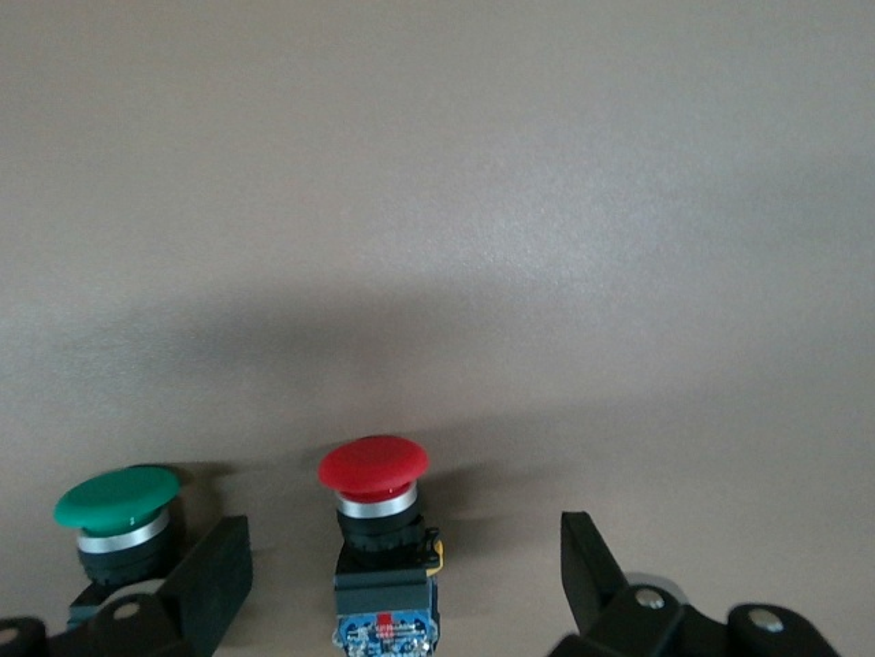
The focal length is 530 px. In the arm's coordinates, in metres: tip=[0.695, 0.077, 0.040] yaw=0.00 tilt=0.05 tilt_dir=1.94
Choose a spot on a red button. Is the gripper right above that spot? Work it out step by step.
Red button: pixel (372, 468)
Spot straight below the gripper: (410, 500)
Gap right in the picture ≈ -0.013 m
Gap up in the picture ≈ 0.011 m
Picture right, in the arm's axes = (cos(yaw), sin(yaw)) = (cos(0.00), sin(0.00)) = (1.000, 0.000)
Picture up, in the arm's axes = (-sin(yaw), cos(yaw)) = (0.000, 1.000)
Move = gap right · picture right + gap up · picture up = -0.013 · (1.000, 0.000) + 0.011 · (0.000, 1.000) = (-0.013, 0.011) m
Target = tip + move = (0.695, 0.077) + (-0.013, 0.011) = (0.682, 0.088) m
Distance to move = √((-0.013)² + 0.011²) = 0.017 m
Lined up (within 0.02 m)? 0.017 < 0.02, so yes
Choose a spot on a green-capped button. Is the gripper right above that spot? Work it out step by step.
Green-capped button: pixel (119, 500)
Spot straight below the gripper: (410, 500)
Gap right in the picture ≈ -0.102 m
Gap up in the picture ≈ 0.000 m
Picture right, in the arm's axes = (cos(yaw), sin(yaw)) = (cos(0.00), sin(0.00)) = (1.000, 0.000)
Picture up, in the arm's axes = (-sin(yaw), cos(yaw)) = (0.000, 1.000)
Move = gap right · picture right + gap up · picture up = -0.102 · (1.000, 0.000) + 0.000 · (0.000, 1.000) = (-0.102, 0.000) m
Target = tip + move = (0.695, 0.077) + (-0.102, 0.000) = (0.593, 0.077) m
Distance to move = √((-0.102)² + 0.000²) = 0.102 m
Lined up (within 0.02 m)? 0.102 ≥ 0.02, so no
